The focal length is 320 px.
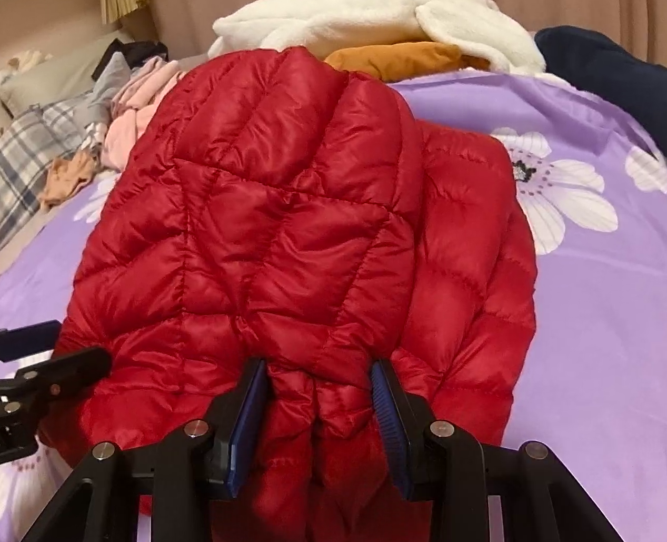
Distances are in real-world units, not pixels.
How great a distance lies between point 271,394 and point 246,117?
0.105m

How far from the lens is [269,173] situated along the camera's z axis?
0.110m

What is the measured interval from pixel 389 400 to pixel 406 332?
0.106ft

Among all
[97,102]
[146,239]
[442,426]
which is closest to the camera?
[442,426]

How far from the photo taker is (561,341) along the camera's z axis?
0.160 m

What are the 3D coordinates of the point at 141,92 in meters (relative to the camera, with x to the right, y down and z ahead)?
(-0.395, -0.380, 0.523)

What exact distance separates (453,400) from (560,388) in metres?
0.098

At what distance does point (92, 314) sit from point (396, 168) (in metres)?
0.148

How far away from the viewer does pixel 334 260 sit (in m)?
0.108

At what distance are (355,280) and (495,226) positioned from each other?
0.068 metres

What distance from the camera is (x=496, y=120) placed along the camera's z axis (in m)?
0.360

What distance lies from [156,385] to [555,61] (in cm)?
60.4

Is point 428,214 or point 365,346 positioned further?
point 428,214

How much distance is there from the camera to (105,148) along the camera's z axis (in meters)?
0.531

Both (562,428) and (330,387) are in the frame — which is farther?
(562,428)

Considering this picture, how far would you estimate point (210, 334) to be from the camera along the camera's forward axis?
0.362 feet

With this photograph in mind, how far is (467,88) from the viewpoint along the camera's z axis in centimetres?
35.9

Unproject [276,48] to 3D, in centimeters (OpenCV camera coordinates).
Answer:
(-8.3, -33.9, 40.7)

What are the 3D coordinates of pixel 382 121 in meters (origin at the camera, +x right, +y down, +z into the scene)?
(0.019, -0.058, 0.118)

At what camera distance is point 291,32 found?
1.314 ft

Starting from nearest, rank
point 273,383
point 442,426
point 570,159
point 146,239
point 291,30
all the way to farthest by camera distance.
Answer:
point 442,426 < point 273,383 < point 146,239 < point 570,159 < point 291,30

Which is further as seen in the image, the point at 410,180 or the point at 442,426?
the point at 410,180

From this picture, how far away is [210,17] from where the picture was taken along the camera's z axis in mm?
1057
